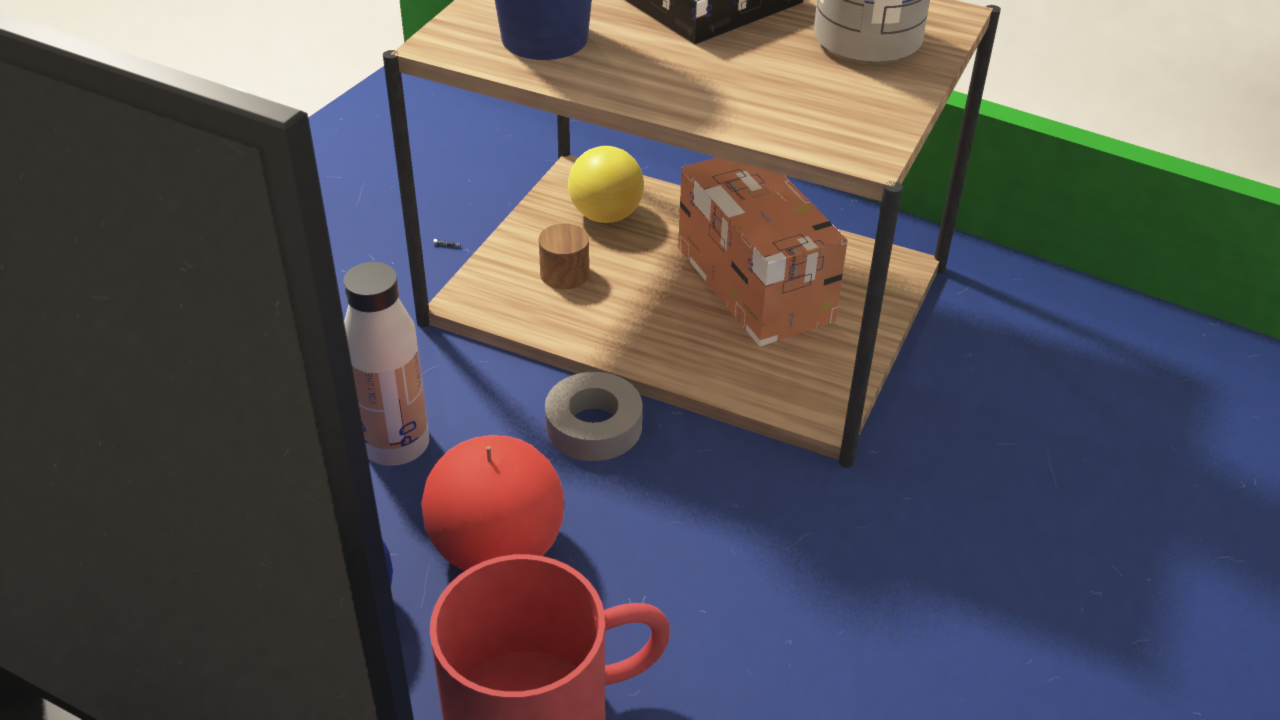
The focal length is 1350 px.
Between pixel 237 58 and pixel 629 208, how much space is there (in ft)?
7.18

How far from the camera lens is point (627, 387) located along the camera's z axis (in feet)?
2.88

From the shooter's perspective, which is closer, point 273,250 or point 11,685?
point 273,250

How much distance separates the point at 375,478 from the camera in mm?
842

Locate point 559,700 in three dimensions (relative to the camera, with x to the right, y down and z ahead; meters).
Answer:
(-0.038, 0.161, 0.642)

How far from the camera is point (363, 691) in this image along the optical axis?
0.46 meters

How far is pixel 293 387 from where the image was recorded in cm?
36.5

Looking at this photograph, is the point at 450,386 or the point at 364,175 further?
the point at 364,175

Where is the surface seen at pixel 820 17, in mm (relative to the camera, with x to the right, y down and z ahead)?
(107, -204, 805)

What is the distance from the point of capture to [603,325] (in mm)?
935

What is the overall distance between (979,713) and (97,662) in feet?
1.45

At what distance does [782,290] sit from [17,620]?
1.650 feet

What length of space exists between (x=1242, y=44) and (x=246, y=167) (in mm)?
3158

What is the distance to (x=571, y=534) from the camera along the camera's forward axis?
0.81 meters

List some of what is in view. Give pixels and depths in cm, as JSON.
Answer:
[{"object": "ball", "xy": [606, 184], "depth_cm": 98.1}, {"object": "box", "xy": [761, 248], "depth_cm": 88.3}]

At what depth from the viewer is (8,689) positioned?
70.1 cm

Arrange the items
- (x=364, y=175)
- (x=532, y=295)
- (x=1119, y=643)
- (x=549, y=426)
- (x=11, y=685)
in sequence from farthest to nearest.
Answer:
(x=364, y=175) → (x=532, y=295) → (x=549, y=426) → (x=1119, y=643) → (x=11, y=685)

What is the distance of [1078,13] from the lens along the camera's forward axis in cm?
313.9
